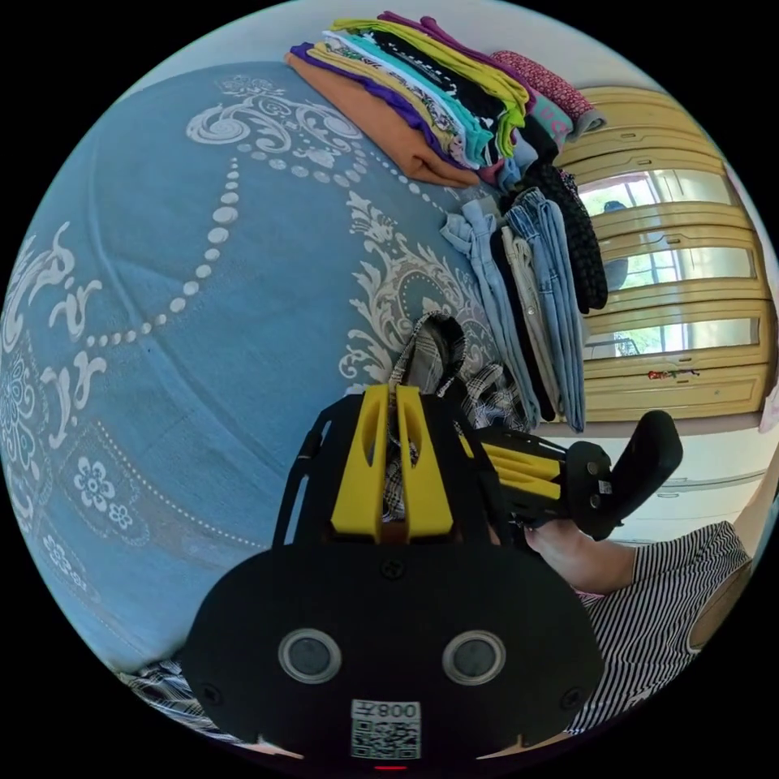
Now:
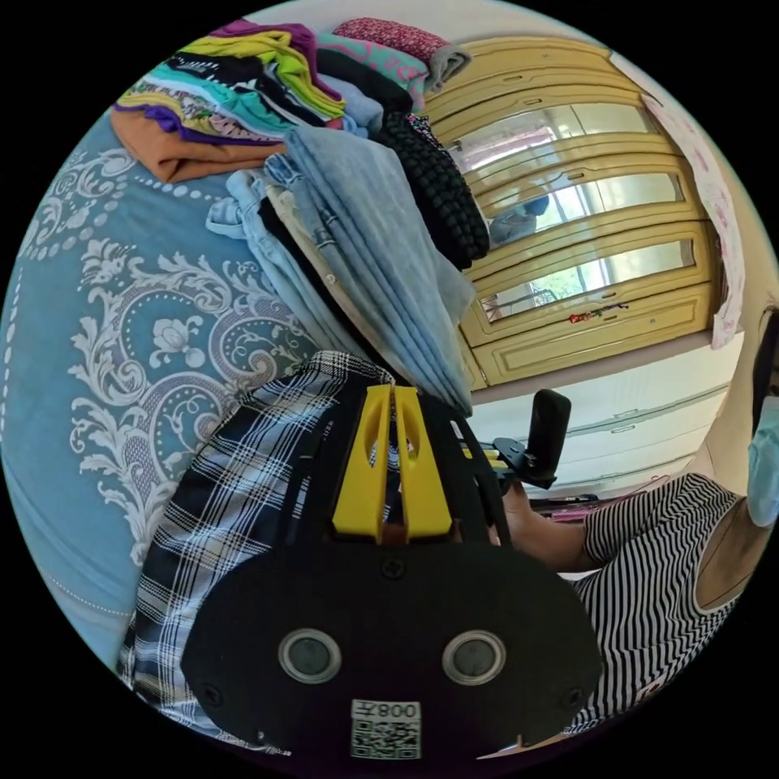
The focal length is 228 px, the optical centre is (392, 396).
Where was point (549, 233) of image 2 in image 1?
[643, 290]
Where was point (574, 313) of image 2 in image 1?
[653, 370]
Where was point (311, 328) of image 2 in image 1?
[498, 338]
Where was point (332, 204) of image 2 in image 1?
[559, 269]
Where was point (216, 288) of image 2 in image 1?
[454, 287]
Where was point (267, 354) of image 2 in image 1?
[478, 349]
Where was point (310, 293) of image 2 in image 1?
[508, 314]
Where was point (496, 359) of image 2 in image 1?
hidden
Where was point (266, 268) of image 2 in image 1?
[482, 285]
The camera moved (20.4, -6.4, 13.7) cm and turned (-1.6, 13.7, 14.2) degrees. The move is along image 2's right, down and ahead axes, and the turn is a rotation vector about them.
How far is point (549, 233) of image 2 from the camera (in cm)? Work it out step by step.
Match in image 1: (643, 290)
Lens distortion: too large to triangulate
Depth by eye ≈ 91.5 cm
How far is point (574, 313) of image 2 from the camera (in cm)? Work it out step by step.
Match in image 1: (653, 370)
Lens distortion: too large to triangulate
Depth by eye ≈ 115.8 cm
